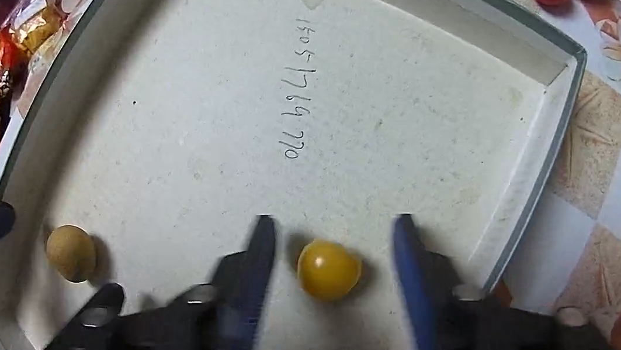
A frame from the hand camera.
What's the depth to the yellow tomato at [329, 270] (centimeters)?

Approximately 11.5 centimeters

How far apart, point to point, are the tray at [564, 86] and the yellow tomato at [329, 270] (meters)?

Approximately 0.110 meters

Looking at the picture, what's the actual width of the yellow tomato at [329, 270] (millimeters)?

Approximately 23 millimeters

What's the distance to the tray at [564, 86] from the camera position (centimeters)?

Approximately 11.6 centimeters

